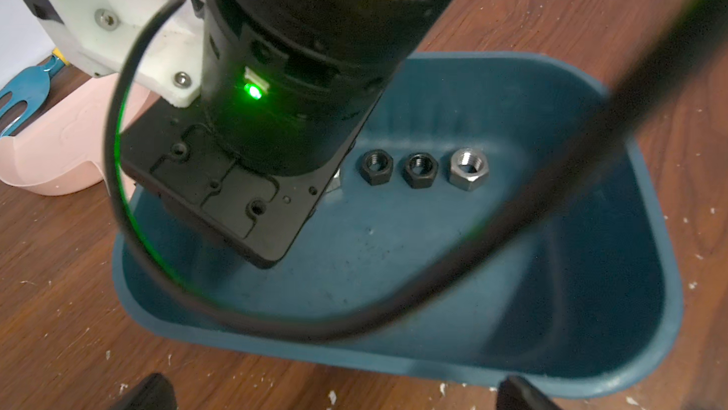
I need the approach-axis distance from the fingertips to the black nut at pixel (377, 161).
It's 16.2 centimetres.
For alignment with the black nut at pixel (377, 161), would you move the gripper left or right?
The answer is right.
